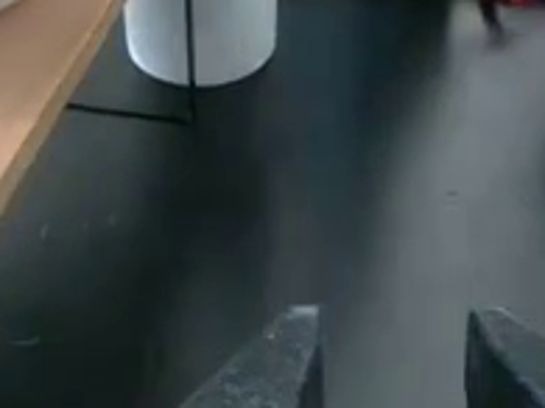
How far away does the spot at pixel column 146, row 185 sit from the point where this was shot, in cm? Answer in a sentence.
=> The estimated depth of the spot at pixel column 146, row 185 from the camera is 51.4 cm.
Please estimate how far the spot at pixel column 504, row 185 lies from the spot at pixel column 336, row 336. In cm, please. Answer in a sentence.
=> Going straight from the spot at pixel column 504, row 185 to the spot at pixel column 336, row 336 covers 15.2 cm.
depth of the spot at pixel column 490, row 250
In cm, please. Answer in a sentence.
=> The spot at pixel column 490, row 250 lies at roughly 48.2 cm from the camera.
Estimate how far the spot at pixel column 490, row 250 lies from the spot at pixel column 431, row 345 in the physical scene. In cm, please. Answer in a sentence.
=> The distance of the spot at pixel column 431, row 345 from the spot at pixel column 490, row 250 is about 7.5 cm.
